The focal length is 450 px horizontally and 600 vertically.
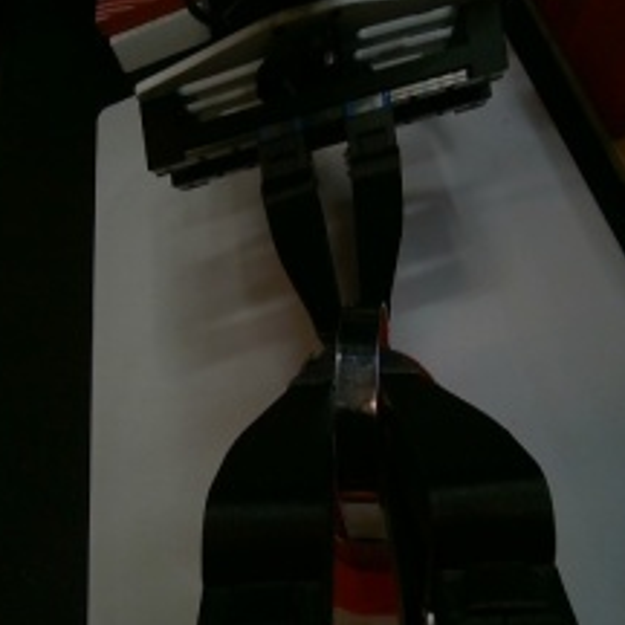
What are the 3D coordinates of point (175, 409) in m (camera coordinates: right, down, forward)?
(-0.068, 0.036, 0.225)

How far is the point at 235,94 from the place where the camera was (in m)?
0.17

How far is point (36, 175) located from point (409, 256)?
0.26m

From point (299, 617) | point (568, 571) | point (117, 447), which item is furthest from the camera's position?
point (117, 447)

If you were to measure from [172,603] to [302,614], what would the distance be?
0.488ft

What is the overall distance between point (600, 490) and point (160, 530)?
7.27 inches

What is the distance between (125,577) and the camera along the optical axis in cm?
19.9

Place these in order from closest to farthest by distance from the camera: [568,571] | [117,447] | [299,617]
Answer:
[299,617]
[568,571]
[117,447]

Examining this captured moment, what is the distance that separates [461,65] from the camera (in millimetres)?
168

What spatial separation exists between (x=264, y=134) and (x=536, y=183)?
145 mm

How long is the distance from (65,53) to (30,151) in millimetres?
81

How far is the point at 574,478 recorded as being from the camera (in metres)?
0.18

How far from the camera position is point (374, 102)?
0.17 meters

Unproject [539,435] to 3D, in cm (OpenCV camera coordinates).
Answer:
(9.4, 3.8, 18.5)

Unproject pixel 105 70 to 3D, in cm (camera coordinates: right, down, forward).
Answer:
(-15.7, -13.8, 34.5)

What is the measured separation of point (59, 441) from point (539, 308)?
0.24m

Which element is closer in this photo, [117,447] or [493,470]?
[493,470]

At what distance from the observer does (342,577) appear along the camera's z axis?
0.16 m

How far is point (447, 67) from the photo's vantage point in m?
0.17

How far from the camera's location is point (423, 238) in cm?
23.1

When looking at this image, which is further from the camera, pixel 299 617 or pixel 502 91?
pixel 502 91

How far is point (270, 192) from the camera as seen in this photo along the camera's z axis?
0.17 m

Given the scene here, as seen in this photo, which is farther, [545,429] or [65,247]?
[65,247]
